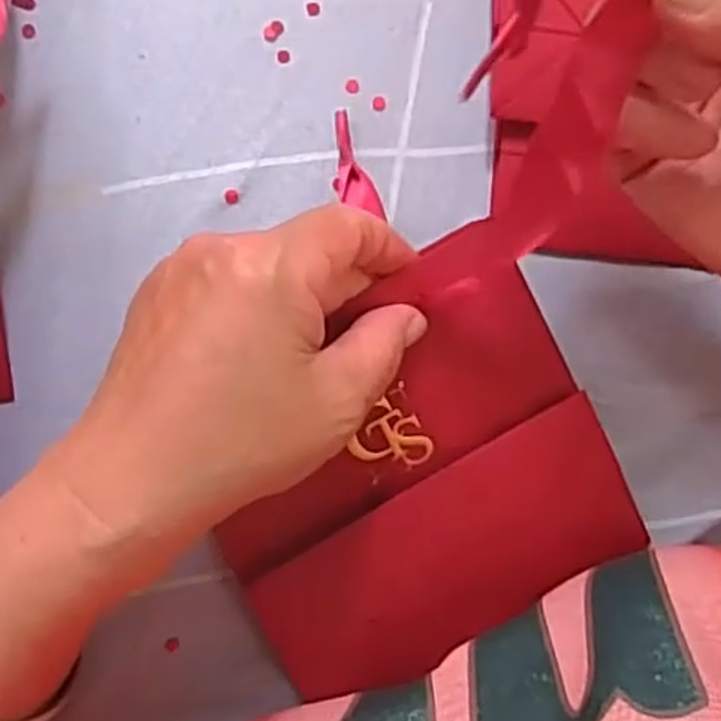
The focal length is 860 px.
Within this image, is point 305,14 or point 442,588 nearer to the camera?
point 442,588

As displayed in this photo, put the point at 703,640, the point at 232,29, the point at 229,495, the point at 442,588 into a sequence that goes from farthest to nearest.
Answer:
1. the point at 232,29
2. the point at 442,588
3. the point at 703,640
4. the point at 229,495

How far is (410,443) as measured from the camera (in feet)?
1.002

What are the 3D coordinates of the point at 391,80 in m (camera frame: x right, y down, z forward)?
(0.012, -0.109, 0.333)

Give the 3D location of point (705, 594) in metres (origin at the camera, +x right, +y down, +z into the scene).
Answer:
(0.104, 0.071, 0.269)

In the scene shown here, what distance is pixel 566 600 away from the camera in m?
0.286

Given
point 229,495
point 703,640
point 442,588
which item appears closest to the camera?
point 229,495

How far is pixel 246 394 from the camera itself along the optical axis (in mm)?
227

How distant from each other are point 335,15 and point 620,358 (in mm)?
173

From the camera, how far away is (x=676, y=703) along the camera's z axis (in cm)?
24.1

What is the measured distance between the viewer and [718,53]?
209mm

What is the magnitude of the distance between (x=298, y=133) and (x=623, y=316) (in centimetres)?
14.3

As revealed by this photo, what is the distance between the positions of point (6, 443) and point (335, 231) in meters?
0.146

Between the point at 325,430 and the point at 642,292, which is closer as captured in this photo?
the point at 325,430

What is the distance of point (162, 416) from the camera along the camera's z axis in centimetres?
22.8

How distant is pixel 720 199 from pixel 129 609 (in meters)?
0.232

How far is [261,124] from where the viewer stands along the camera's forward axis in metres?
0.324

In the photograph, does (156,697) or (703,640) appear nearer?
(703,640)

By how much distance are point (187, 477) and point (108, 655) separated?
11.0cm

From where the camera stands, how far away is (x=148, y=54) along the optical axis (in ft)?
1.048

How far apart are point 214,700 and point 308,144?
0.208 metres

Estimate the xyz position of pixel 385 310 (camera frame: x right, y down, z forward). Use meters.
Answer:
(0.008, -0.016, 0.279)

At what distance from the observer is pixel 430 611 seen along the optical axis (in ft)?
0.951
